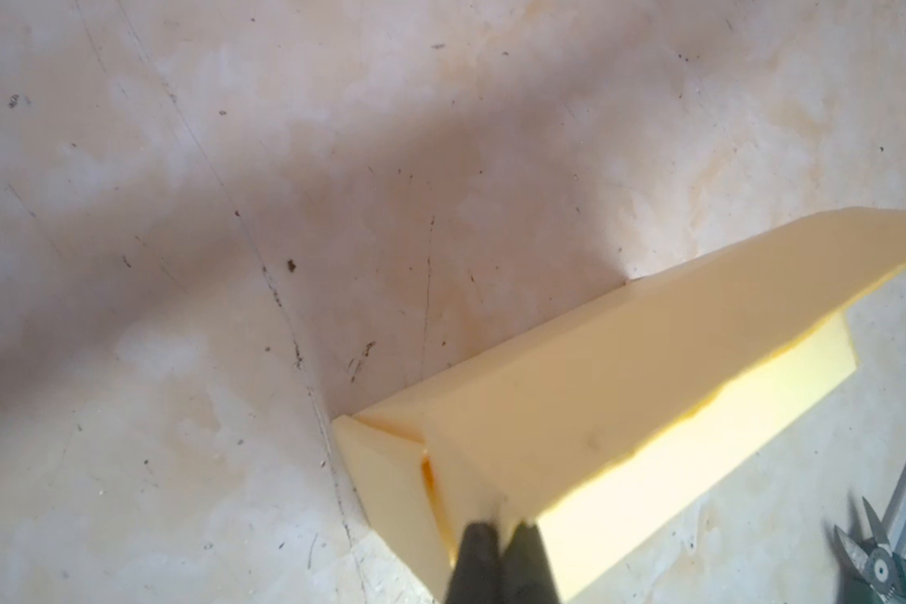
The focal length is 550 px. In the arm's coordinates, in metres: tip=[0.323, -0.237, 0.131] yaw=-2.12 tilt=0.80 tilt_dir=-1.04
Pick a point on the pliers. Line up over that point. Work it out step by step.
Pliers: pixel (885, 575)
Spot straight below the gripper: (355, 465)
Gap right in the picture ≈ 0.303 m
Gap up in the picture ≈ -0.077 m
Picture right, in the arm's axes = (cos(yaw), sin(yaw)) = (cos(-2.12), sin(-2.12)) = (-0.522, -0.853)
Picture up, in the arm's axes = (-sin(yaw), cos(yaw)) = (0.853, -0.522)
Move = gap right × picture right + gap up × picture up = 0.303 × (-0.522, -0.853) + (-0.077) × (0.853, -0.522) = (-0.224, -0.218) m
Goal = tip + move = (0.323, -0.237) + (-0.224, -0.218) = (0.099, -0.455) m
Distance to move = √((-0.224)² + (-0.218)²) = 0.313 m
Lined up before the move (within 0.02 m)? 0.313 ≥ 0.02, so no
